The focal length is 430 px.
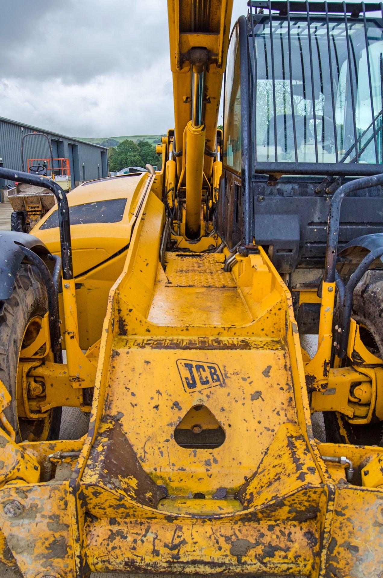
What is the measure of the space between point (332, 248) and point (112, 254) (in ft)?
5.43

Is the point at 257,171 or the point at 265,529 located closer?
the point at 265,529

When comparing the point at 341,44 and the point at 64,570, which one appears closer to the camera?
the point at 64,570

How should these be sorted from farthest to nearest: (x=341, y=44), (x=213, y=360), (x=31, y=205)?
1. (x=31, y=205)
2. (x=341, y=44)
3. (x=213, y=360)

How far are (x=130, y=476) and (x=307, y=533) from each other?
0.68 m

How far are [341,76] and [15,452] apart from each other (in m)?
2.93

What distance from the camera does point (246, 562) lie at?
58.2 inches

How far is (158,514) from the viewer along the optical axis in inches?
57.9

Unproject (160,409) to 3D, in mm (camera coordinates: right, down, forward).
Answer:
(-137, 538, 1901)

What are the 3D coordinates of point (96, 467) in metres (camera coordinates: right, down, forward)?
(-0.35, 0.65, 1.55)

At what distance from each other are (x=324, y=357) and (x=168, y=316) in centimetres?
88

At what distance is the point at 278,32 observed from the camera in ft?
9.53

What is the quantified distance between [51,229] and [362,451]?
2670mm

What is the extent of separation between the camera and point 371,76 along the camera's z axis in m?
2.84

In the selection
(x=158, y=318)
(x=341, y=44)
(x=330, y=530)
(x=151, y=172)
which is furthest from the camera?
(x=151, y=172)

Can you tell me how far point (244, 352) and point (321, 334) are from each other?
0.41m

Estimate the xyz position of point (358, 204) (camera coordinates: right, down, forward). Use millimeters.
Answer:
(1060, -534, 2703)

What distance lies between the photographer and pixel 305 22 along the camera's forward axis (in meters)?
2.90

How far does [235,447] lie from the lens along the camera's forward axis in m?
1.83

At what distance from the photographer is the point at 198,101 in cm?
288

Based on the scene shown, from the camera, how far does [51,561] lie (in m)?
1.48

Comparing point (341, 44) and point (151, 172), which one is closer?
point (341, 44)

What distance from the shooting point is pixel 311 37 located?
2.91 meters
